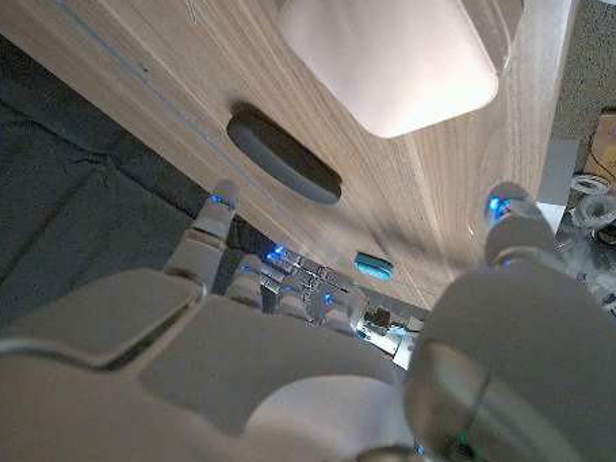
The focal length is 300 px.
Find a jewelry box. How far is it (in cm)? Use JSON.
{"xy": [391, 60], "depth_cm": 16.0}
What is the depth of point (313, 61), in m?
0.183
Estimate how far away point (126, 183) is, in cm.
70.3
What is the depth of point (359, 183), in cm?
39.8
